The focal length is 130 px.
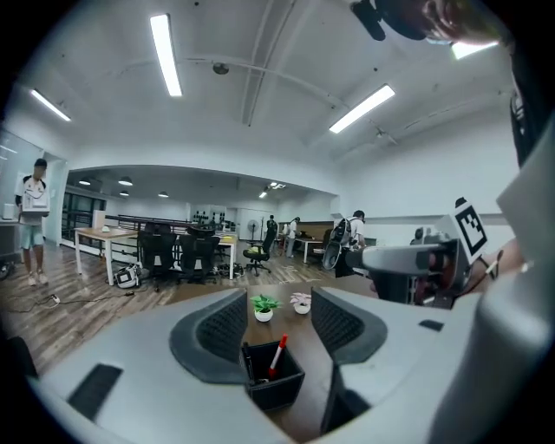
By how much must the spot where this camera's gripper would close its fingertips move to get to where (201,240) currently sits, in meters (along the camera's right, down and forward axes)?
(-1.016, 0.179, 1.421)

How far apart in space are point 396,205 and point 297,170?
2.398 meters

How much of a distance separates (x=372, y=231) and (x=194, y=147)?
4.488 metres

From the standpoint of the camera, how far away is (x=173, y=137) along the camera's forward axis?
2.164m

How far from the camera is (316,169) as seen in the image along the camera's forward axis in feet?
10.888

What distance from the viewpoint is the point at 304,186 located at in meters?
3.182

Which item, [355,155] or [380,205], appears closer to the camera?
[380,205]

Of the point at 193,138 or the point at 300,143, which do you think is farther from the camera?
the point at 300,143

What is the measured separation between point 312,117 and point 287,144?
91.5 centimetres

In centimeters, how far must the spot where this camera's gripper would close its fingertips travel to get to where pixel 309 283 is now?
78.4

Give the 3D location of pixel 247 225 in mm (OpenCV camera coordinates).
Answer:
(-1190, 90, 4724)

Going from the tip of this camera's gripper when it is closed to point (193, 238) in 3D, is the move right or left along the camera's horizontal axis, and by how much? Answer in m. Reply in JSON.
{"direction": "left", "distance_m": 1.102}

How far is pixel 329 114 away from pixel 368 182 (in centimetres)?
181.5

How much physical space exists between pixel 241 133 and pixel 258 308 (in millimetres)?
3411

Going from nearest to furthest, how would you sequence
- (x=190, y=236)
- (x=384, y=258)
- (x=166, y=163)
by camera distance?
(x=384, y=258)
(x=190, y=236)
(x=166, y=163)

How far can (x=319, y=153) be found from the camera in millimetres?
3379

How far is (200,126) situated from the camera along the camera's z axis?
2.347 metres

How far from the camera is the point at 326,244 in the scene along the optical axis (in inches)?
148.64

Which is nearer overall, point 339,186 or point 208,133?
point 208,133

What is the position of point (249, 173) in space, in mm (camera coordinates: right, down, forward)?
(-677, -1082, 2755)

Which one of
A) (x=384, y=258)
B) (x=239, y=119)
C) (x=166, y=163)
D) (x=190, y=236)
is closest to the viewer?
(x=384, y=258)

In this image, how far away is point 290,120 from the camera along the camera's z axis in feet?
8.366

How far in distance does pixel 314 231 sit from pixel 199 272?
4.097 meters

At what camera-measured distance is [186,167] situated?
2340mm

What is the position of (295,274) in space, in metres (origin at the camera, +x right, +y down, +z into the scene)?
(0.382, 1.295, 3.119)

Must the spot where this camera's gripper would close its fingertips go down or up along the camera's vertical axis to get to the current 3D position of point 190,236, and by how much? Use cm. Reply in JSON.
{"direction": "down", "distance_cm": 12.0}

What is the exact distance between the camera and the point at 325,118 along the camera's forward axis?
2.323m
